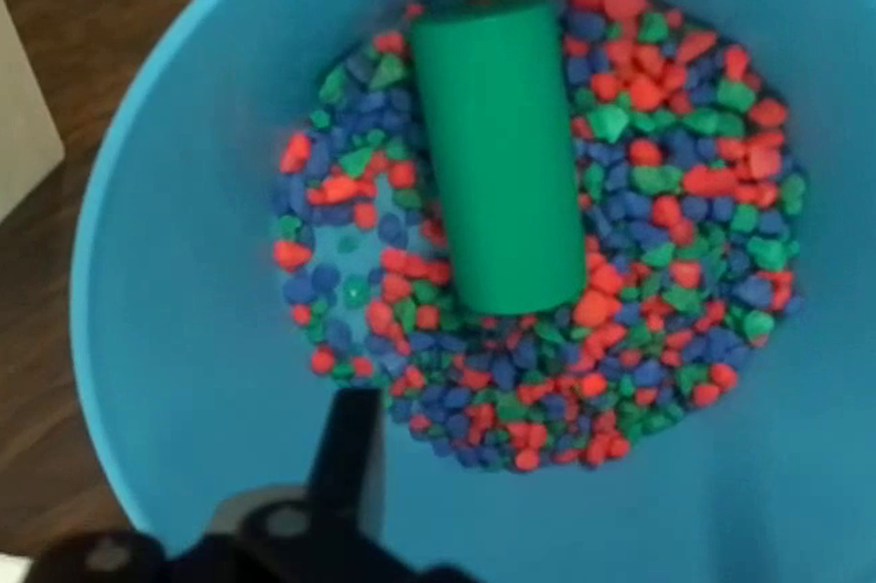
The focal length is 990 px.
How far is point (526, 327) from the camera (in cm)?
23.4
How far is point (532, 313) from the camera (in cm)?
23.0
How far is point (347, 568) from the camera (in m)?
0.105
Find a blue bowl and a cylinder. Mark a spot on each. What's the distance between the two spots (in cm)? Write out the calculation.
Blue bowl: pixel (739, 533), depth ≈ 22.9 cm
Cylinder: pixel (486, 45), depth ≈ 18.8 cm
Offset across the image ≈ 11.7 cm
Depth offset = 22.9 − 18.8 = 4.1 cm
Distance = √(offset across the image² + depth offset²) = √(11.7² + 4.1²) = 12.4 cm
